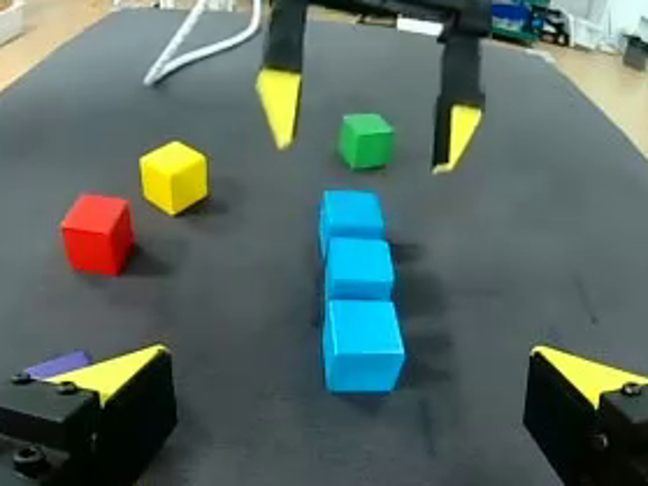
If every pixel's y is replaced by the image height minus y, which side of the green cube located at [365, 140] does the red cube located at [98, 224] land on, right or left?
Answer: left
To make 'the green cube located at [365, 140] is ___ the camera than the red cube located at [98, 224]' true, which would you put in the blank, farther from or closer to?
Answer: farther from
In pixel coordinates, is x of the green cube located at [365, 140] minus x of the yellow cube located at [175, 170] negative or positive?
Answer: positive
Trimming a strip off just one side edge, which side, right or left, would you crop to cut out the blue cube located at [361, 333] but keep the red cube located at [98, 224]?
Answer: right
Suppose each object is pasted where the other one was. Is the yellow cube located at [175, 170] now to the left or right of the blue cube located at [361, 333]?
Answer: right
